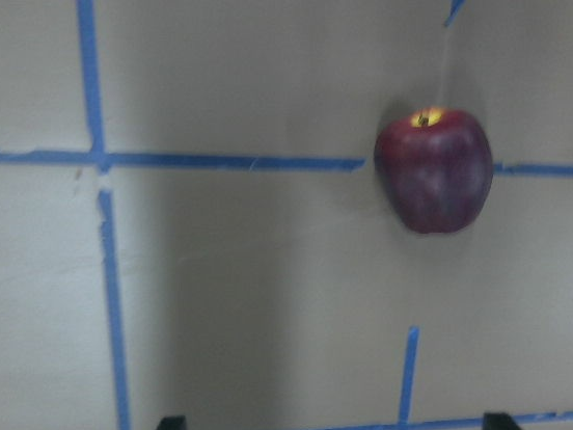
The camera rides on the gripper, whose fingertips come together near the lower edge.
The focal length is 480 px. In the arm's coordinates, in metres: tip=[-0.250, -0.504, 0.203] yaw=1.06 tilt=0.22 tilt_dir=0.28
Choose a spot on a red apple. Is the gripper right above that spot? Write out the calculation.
Red apple: pixel (433, 158)
Spot straight below the gripper: (266, 253)
Offset right in the image ≈ 0.099 m
Offset up in the image ≈ 0.073 m
Image right, in the arm's axes = (cos(yaw), sin(yaw)) = (cos(1.06), sin(1.06)) = (0.489, 0.872)
Image up, in the arm's axes = (-sin(yaw), cos(yaw)) = (-0.872, 0.489)
Move = offset right × image right + offset up × image up = 0.099 × (0.489, 0.872) + 0.073 × (-0.872, 0.489) = (-0.015, 0.122) m
Target = tip + move = (-0.250, -0.504) + (-0.015, 0.122) = (-0.265, -0.382) m
Distance to move = √((-0.015)² + 0.122²) = 0.123 m
Lined up (within 0.02 m)? 0.123 ≥ 0.02, so no
